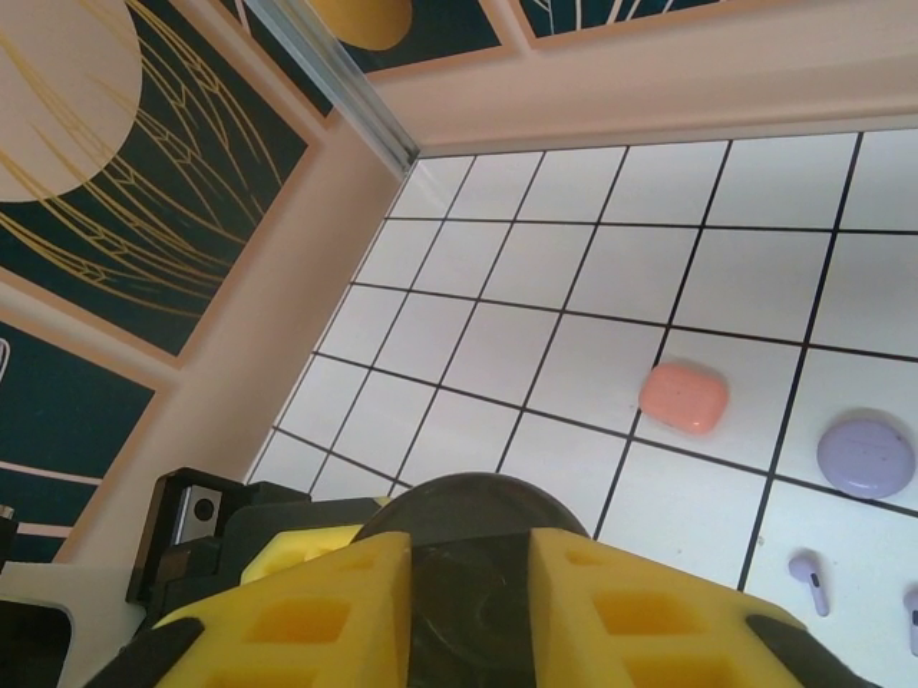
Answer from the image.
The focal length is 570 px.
In comparison to the salmon case at 684,397, how is the black case at 474,575 placed relative to the camera: closer or farther? Format: JSON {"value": "closer"}
Where is the black case at 474,575 relative to the salmon case at 684,397 in the image, left or right? Format: JSON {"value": "left"}
which direction does the black case at 474,575 need to be dragged to reach the lavender case at 864,453, right or left? Format: JSON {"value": "right"}
is the black case at 474,575 closer to the camera than the lavender case at 864,453 or farther? one word please
Format: JSON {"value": "closer"}
